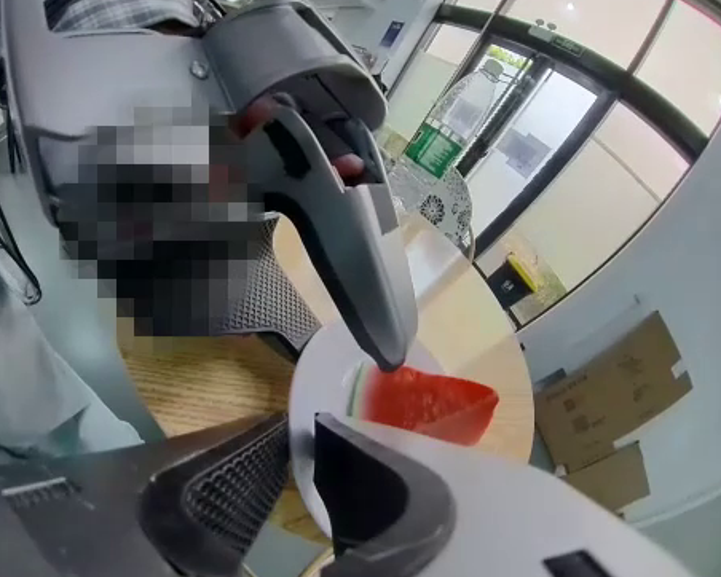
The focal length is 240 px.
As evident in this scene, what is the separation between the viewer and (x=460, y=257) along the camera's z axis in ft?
1.617

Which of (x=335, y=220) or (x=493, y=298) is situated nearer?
(x=335, y=220)

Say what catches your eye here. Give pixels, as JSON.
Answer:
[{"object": "wedge", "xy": [439, 400]}]

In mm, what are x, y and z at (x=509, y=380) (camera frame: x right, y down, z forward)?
(199, 115, 294)

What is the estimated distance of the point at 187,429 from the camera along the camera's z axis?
7.8 centimetres

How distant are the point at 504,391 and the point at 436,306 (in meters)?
0.133

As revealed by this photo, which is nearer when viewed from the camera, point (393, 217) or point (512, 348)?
point (393, 217)

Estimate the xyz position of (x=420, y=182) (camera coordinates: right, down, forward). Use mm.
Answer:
(108, -181, 409)

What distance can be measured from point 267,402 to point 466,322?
274mm

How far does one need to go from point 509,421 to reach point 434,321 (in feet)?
0.464

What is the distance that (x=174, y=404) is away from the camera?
81 mm

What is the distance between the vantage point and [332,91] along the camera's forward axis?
0.266ft

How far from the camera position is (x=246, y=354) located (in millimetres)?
119

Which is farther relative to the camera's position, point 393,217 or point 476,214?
point 476,214

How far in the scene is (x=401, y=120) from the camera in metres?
3.159

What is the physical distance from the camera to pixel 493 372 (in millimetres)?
277

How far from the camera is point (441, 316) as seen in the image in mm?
281

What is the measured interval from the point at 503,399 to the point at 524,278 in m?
2.078
